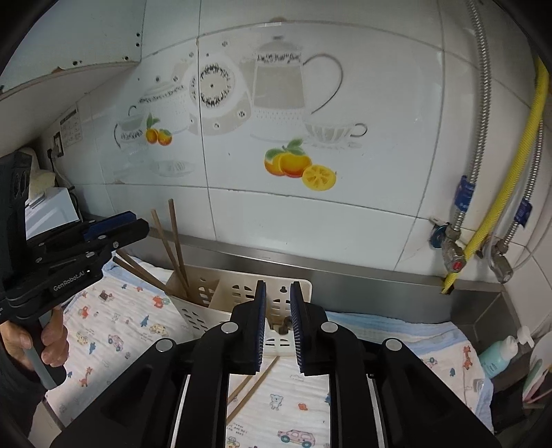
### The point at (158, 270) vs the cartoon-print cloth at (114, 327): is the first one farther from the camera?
yes

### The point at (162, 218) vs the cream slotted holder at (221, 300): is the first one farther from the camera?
yes

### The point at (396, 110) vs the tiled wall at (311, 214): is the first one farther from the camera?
no

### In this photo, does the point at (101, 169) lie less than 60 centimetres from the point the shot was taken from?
yes

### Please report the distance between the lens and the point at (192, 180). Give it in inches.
13.1 inches

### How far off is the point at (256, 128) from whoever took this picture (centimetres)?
25.8 centimetres

